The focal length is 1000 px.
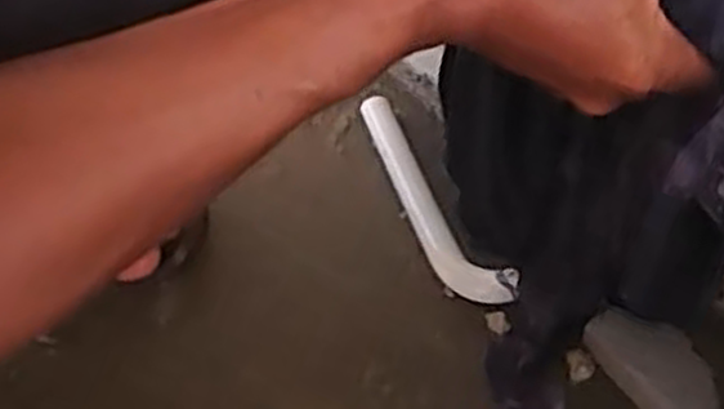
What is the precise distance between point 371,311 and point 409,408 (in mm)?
72

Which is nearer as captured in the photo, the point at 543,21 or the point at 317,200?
the point at 543,21

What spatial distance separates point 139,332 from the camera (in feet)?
2.04

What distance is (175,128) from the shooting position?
0.32 m

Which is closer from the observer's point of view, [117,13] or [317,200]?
[117,13]

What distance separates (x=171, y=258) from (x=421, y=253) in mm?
154

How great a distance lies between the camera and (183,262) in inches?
25.53

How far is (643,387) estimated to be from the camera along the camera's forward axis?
54.0cm

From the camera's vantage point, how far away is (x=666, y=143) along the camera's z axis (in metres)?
0.41

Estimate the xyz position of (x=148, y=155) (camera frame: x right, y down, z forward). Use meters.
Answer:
(-0.062, -0.014, 0.317)

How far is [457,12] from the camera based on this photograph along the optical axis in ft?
1.09

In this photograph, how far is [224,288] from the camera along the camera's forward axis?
63.7 cm

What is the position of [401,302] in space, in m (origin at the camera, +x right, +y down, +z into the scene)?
(0.025, 0.061, 0.619)

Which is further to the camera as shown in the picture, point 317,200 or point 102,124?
point 317,200

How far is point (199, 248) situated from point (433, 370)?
17.3cm

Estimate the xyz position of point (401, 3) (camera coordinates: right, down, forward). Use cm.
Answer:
(1.4, -6.4, 32.9)

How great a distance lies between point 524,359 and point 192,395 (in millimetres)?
193

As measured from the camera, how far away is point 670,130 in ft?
1.34

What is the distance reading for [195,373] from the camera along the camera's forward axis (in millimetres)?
603

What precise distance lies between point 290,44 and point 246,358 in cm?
31.8

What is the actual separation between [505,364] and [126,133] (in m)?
0.32
